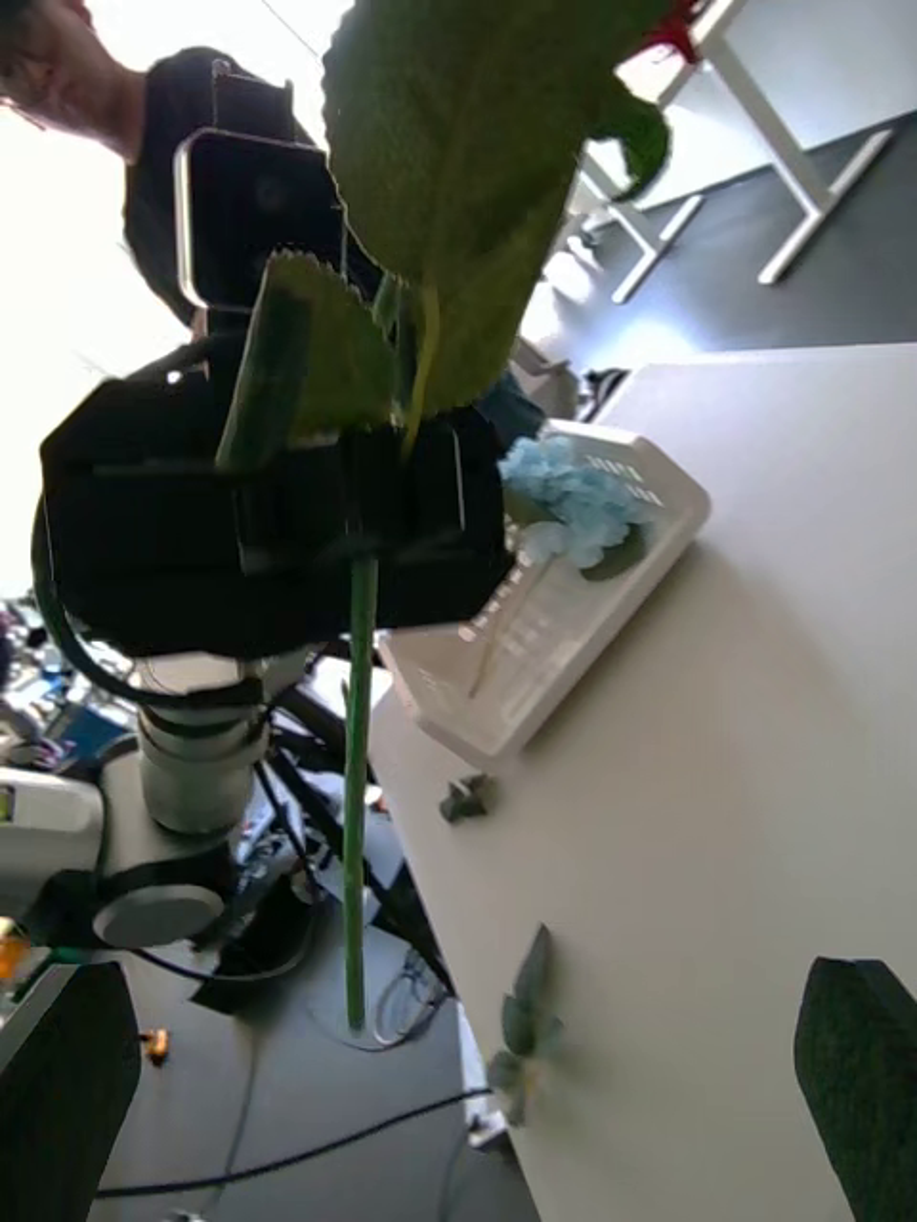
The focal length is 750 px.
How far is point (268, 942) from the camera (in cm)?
251.2
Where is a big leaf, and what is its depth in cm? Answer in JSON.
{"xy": [459, 155], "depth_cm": 10.4}
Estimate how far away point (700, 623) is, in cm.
69.4
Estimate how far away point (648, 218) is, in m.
3.701
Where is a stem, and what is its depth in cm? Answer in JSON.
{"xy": [363, 579], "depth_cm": 16.1}
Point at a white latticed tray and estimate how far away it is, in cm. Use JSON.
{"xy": [488, 690], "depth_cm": 91.0}
